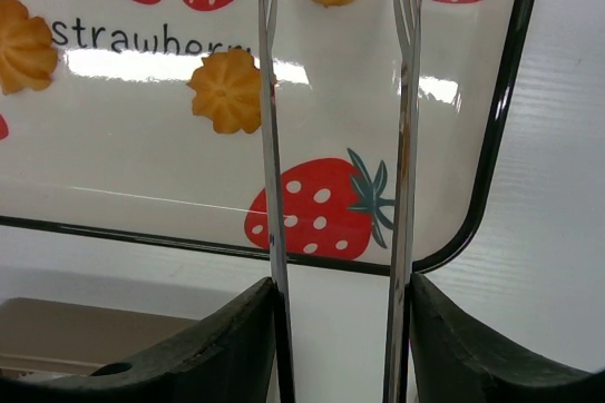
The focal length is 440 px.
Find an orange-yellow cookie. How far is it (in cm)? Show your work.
Pixel: (226, 85)
Endpoints: (224, 52), (224, 133)
Size in the image = 133 − 52 = 81 px
True size ≈ 4.0 cm
Depth = focal length × true size ÷ size in the image = 440 × 4.0 ÷ 81 = 21.7 cm
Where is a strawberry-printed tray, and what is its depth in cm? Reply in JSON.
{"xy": [107, 153], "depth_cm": 23.9}
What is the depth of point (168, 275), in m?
0.267
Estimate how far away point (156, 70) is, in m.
0.225
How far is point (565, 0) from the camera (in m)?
0.213
